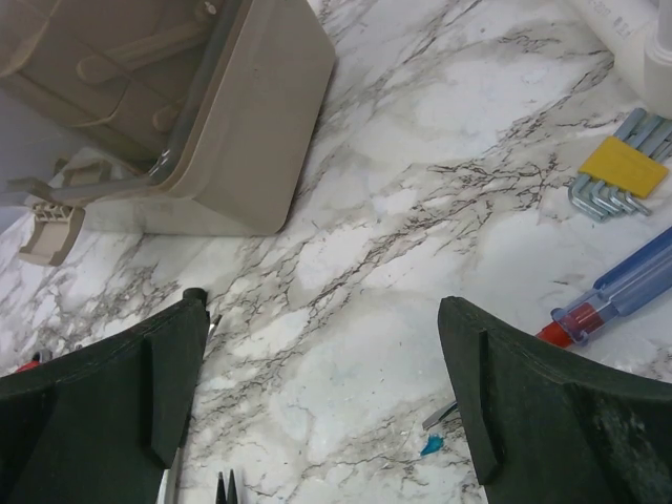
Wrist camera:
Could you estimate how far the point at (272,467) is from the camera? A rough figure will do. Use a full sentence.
In camera coordinates, the point at (272,467) has a depth of 27 centimetres.
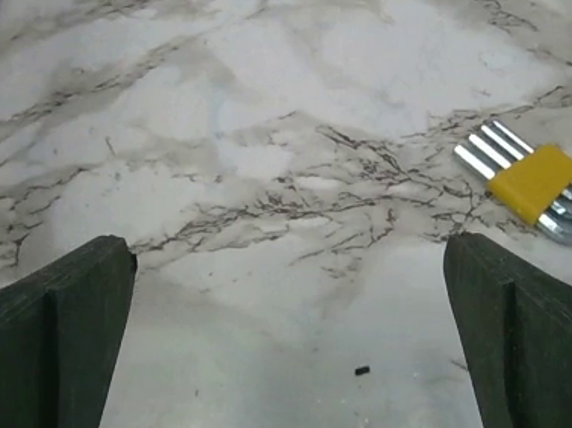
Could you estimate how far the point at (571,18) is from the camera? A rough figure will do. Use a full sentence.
In camera coordinates, the point at (571,18) has a depth of 26 centimetres.
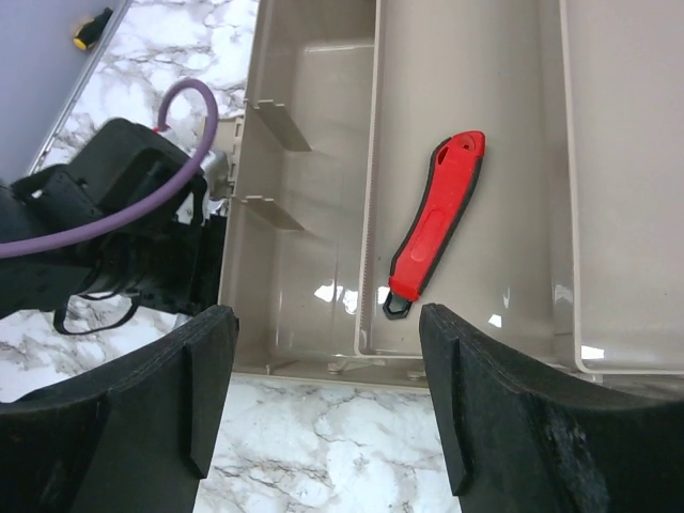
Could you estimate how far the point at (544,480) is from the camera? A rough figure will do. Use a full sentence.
In camera coordinates, the point at (544,480) has a depth of 6 centimetres.
